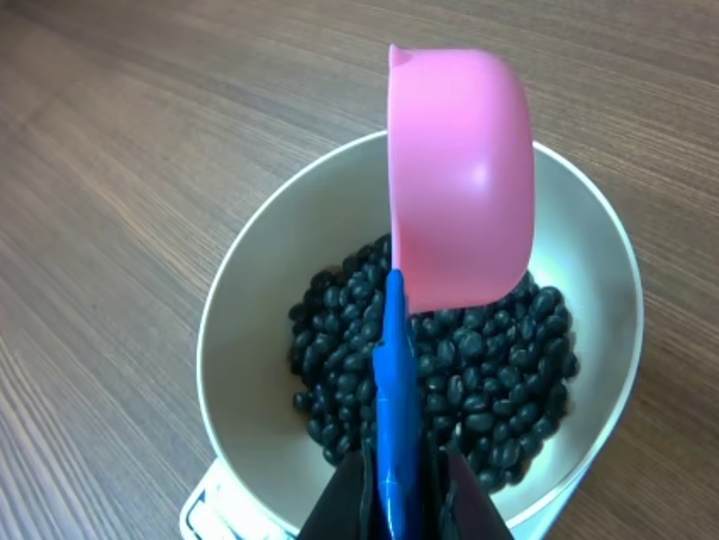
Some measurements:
What distance is the point at [470, 382] from the camera at? Reply in plain English.
Estimated at 223 mm.
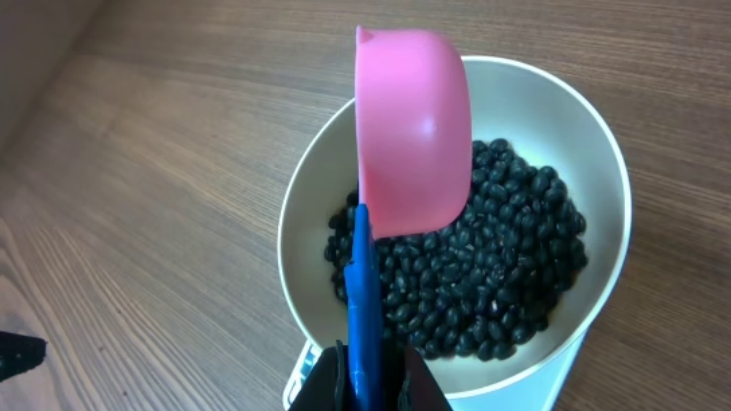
What distance is the point at [616, 187] from the camera at? Reply in plain English.
Estimated at 175 mm.
